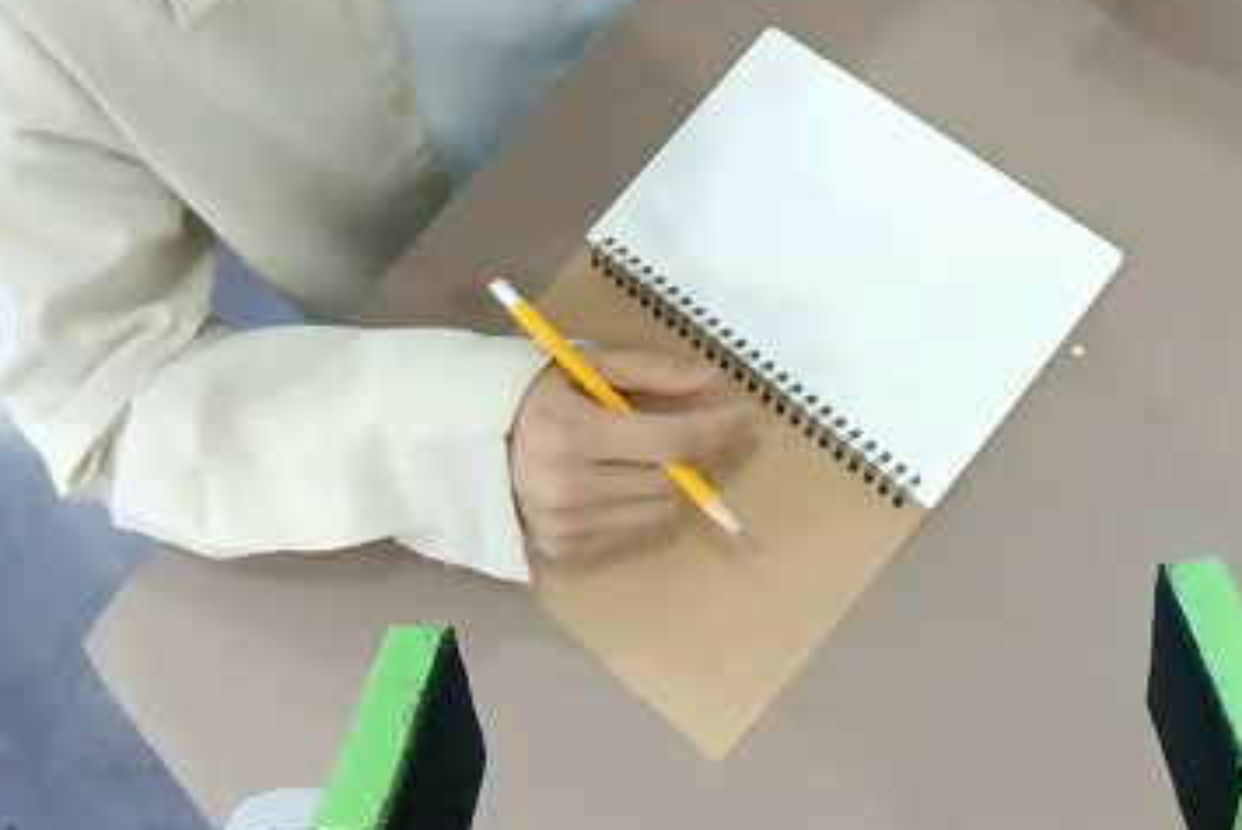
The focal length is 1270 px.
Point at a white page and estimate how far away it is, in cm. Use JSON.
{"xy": [900, 281], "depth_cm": 55.8}
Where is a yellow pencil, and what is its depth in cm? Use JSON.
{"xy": [530, 316], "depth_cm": 53.6}
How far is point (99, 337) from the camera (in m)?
0.561
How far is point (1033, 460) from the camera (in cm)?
51.6
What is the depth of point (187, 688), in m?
0.580
